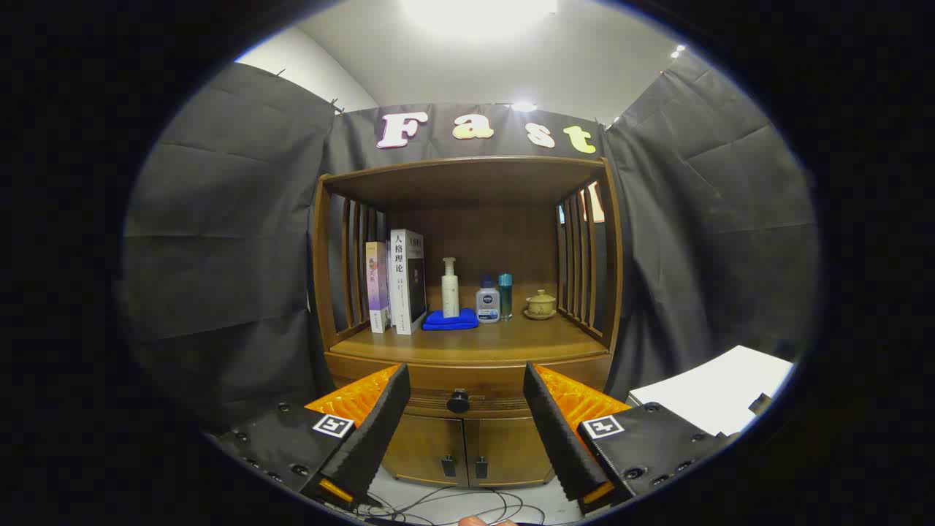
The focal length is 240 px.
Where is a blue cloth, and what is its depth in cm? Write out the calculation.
Position in the image: (436, 322)
Endpoints: (423, 322), (475, 317)
Apparent span = sqrt((475 - 423)**2 + (322 - 317)**2) = 52 px
Physical span ~ 12.6 cm
Distance = focal length * physical span / apparent span = 240 * 12.6 / 52 = 58.2 cm
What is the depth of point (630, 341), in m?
0.97
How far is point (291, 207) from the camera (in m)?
0.77
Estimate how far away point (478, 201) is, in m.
0.65
